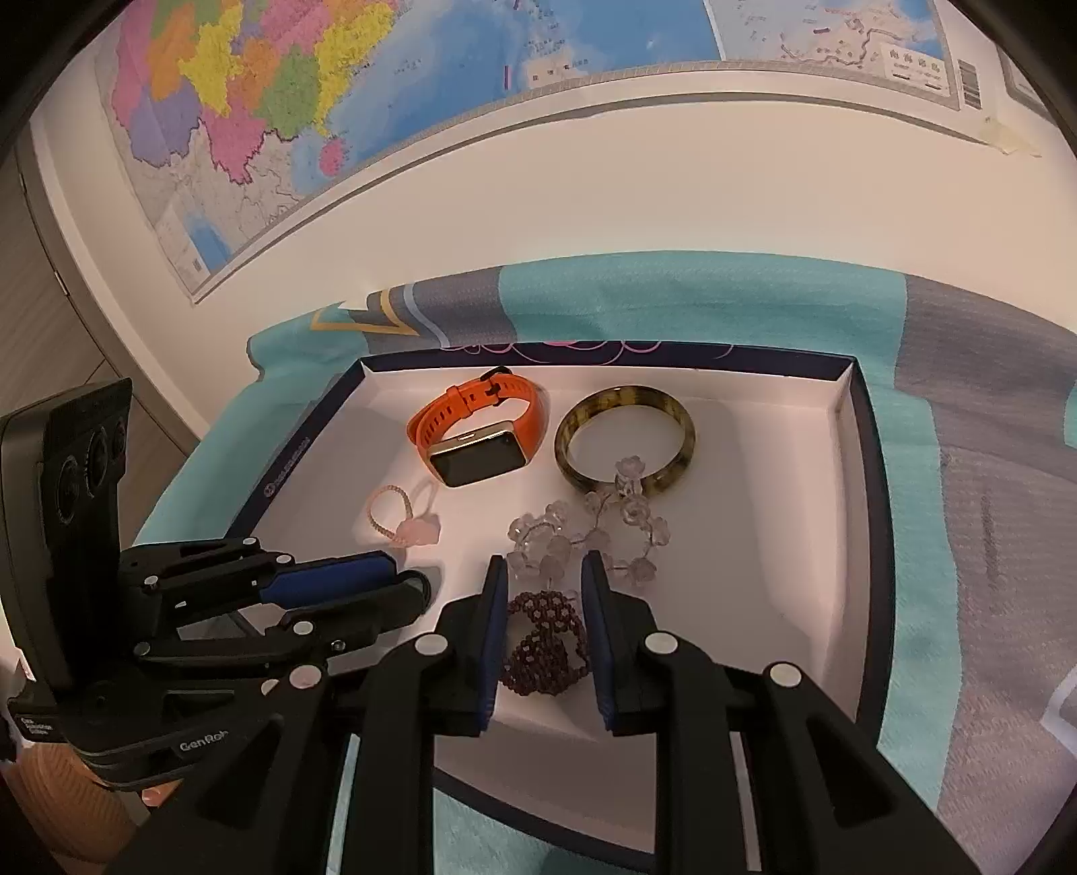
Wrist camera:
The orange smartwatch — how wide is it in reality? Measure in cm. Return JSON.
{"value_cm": 6.1}
